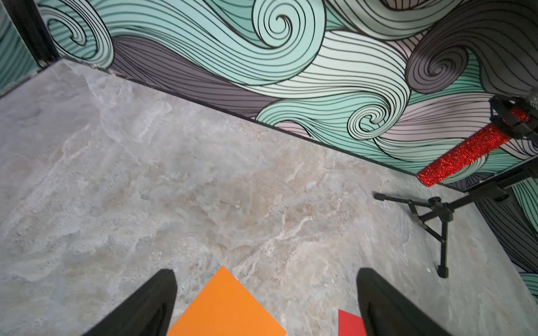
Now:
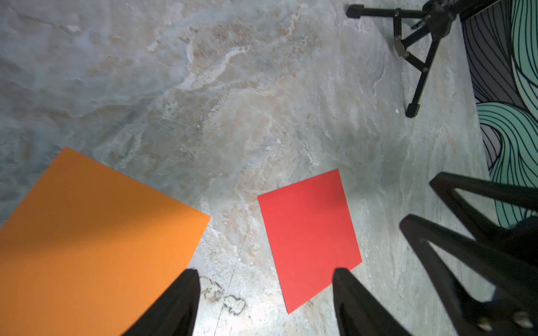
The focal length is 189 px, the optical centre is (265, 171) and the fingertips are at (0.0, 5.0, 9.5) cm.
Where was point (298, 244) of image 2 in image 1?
out of view
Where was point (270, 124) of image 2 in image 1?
[327, 267]
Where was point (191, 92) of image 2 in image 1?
[282, 241]
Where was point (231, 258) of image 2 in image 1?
out of view
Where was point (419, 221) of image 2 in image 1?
out of view
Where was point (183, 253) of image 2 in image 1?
out of view
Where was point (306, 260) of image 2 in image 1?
out of view
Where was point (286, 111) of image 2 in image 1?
[337, 259]
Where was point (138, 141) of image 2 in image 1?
[253, 267]
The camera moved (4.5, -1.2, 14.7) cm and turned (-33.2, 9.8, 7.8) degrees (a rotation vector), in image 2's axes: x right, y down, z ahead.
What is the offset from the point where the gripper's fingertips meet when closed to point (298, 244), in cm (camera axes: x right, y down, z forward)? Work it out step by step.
In image 1: out of view, so can't triangulate
Estimated depth ≈ 21.0 cm
Right of the camera ≈ 3.6 cm
Down from the camera ≈ 7.6 cm
Offset = (right, down, depth) − fingertips = (3.6, 7.6, 21.0) − (0.0, 5.0, 9.5) = (3.6, 2.6, 11.5) cm
Is that point where the fingertips would close? no
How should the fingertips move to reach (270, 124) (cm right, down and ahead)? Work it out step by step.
In image 1: (327, 267)
Lens distortion: small
Corrected for the turn = (327, 267) rotated by (33.2, -9.8, -7.8) degrees = (292, 143)
Shift in x = 292 − 270 = 22 px
Pixels from centre = 292 − 265 = 27 px
Depth = (focal length × move right − pixels from centre × move ahead) ÷ shift = (189 × 4.5 − 27 × 14.7) ÷ 22 = (850.5 − 396.9) ÷ 22 = 453.6 ÷ 22 = 20.6 cm
Right of the camera ≈ 0.6 cm
Down from the camera ≈ -4.8 cm
Offset = (right, down, depth) − fingertips = (0.6, -4.8, 20.6) − (0.0, 5.0, 9.5) = (0.6, -9.8, 11.1) cm
Is that point where the fingertips would close? no
